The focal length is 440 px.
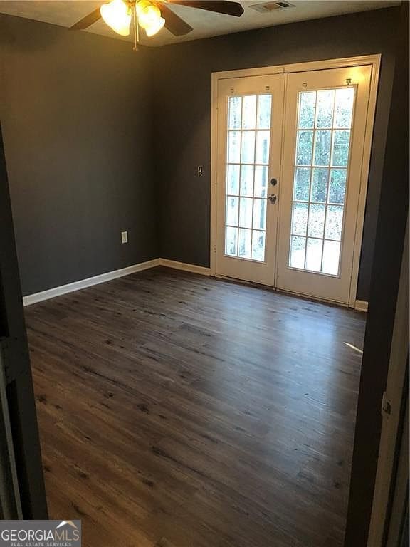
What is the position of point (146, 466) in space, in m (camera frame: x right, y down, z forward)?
(-0.28, 0.93, 2.15)

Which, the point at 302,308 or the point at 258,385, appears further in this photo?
the point at 302,308

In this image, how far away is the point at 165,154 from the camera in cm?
512

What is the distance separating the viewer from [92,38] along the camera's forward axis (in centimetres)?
425

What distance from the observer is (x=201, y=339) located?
3488 mm

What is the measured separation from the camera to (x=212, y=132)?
4.65m

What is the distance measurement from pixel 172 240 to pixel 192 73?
6.06 ft

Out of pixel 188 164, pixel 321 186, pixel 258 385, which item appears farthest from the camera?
pixel 188 164

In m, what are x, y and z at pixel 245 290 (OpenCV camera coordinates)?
(0.42, 0.17, 4.61)

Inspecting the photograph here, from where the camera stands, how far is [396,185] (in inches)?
42.4

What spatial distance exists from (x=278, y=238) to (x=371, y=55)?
1769 mm

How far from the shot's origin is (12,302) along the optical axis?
3.79 feet

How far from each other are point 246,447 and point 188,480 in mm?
366

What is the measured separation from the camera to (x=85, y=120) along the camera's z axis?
172 inches

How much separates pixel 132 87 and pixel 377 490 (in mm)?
4621

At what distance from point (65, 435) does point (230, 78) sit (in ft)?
11.7

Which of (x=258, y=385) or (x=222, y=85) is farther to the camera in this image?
(x=222, y=85)

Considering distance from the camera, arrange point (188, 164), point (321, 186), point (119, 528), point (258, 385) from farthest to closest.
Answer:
point (188, 164) > point (321, 186) > point (258, 385) > point (119, 528)

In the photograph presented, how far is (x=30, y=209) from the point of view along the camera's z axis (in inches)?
160

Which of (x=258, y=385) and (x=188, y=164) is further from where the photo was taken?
(x=188, y=164)

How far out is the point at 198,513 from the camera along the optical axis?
1.88 m

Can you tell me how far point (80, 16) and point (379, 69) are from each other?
8.13 feet

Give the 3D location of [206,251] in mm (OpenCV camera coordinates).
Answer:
(12, -255, 5066)
